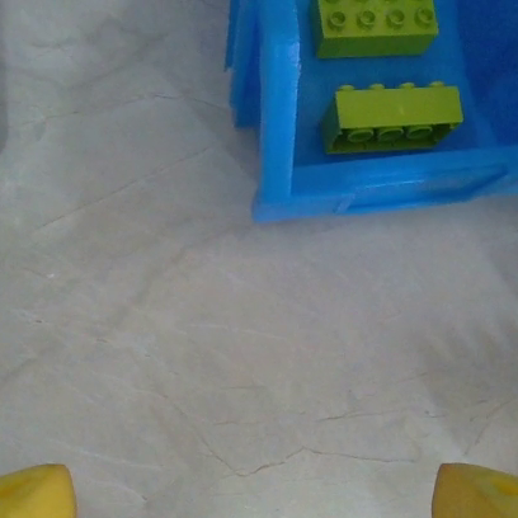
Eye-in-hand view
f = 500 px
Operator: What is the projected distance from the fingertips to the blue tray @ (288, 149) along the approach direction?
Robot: 0.128 metres
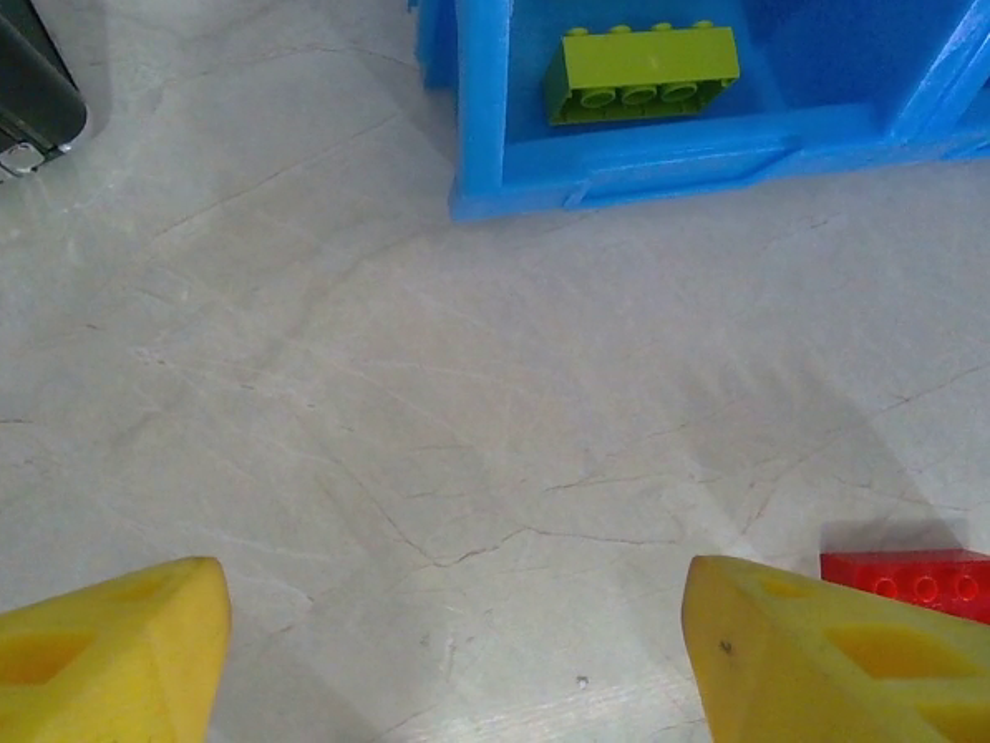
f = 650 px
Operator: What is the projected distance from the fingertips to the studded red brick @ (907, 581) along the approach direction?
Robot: 0.107 metres
